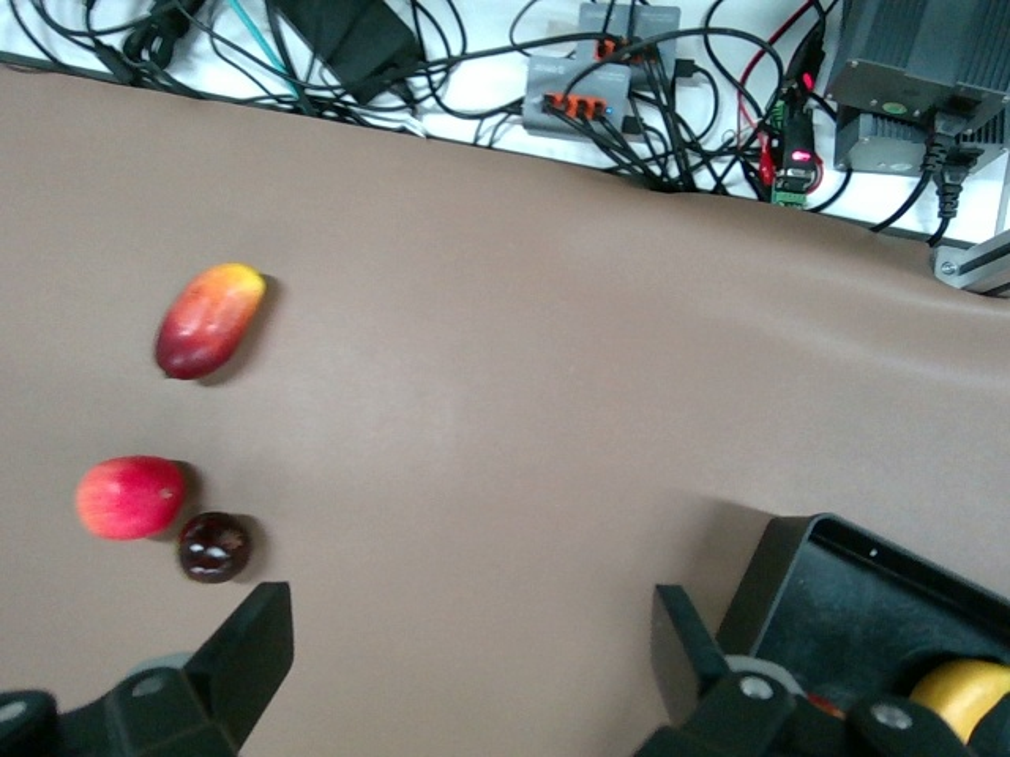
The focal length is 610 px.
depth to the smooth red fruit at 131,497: 50.7 cm
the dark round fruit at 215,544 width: 5.6 cm
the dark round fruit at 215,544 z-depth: 51.1 cm
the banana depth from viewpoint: 46.5 cm
